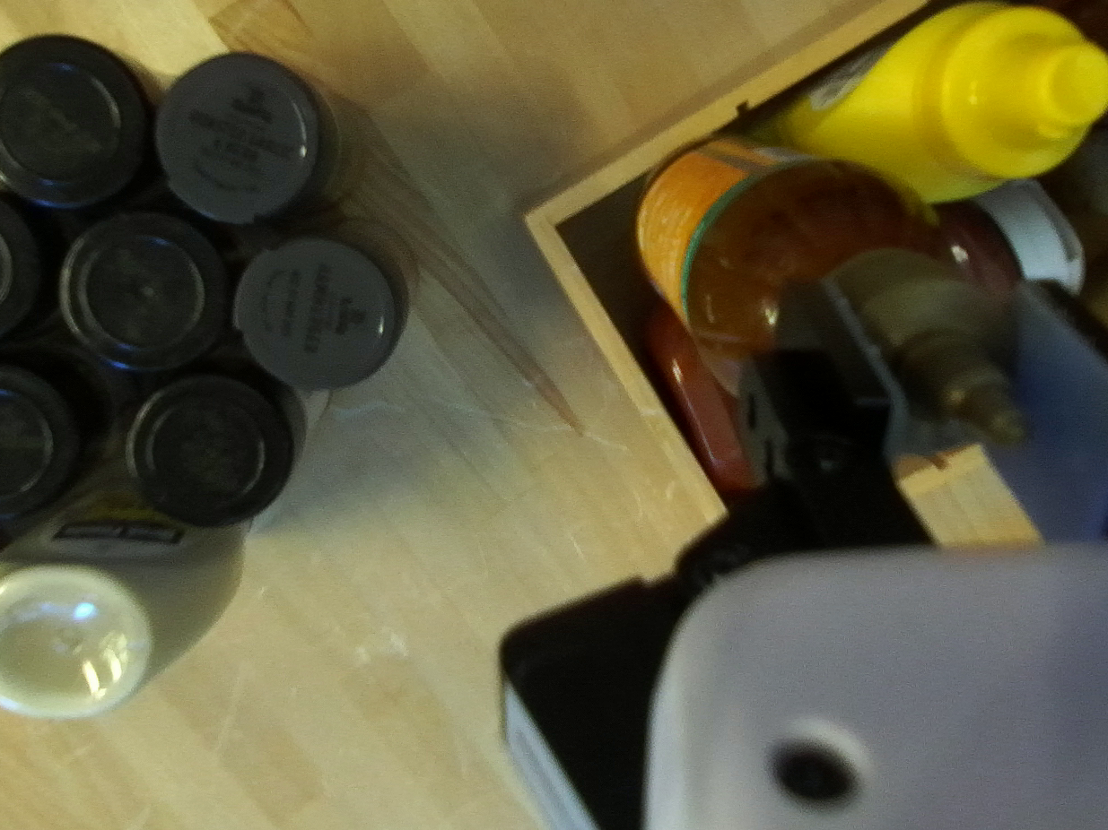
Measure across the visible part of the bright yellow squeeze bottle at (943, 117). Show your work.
Real size ≈ 4.5 cm
Edges: (895, 41), (988, 189)
Apparent size = √((988 − 895)² + (189 − 41)²) = 175 px
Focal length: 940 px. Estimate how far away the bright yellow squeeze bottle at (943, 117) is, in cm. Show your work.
Depth = focal length × real size / apparent size = 940 × 4.5 / 175 = 24.2 cm
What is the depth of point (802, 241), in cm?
18.4
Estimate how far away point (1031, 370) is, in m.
0.148
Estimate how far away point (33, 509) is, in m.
0.251
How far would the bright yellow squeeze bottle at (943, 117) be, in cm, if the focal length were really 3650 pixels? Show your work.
Depth = focal length × real size / apparent size = 3650 × 4.5 / 175 = 93.9 cm
